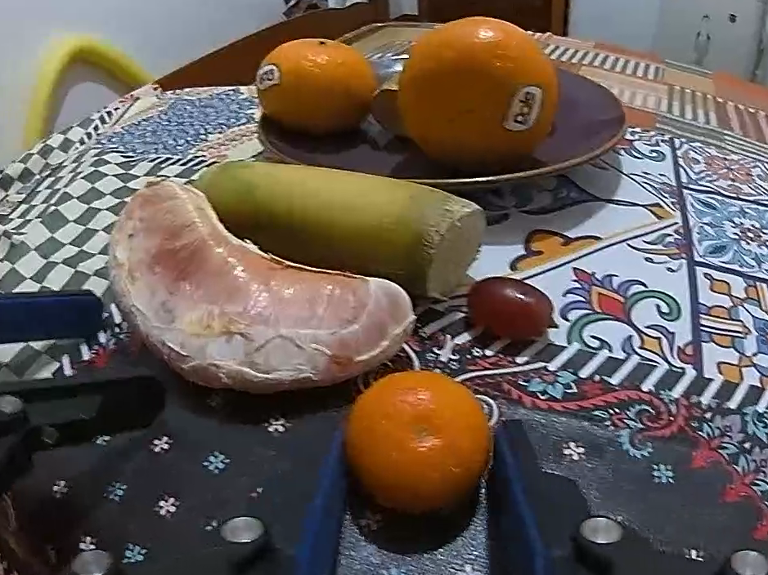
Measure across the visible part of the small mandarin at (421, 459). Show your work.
True size ≈ 3.3 cm
Edge pixels: (408, 371), (430, 513)
Size in pixels = √((430 - 408)² + (513 - 371)²) = 144 px
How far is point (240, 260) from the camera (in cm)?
14.4
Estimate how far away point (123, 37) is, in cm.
112.3
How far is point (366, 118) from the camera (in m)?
0.250
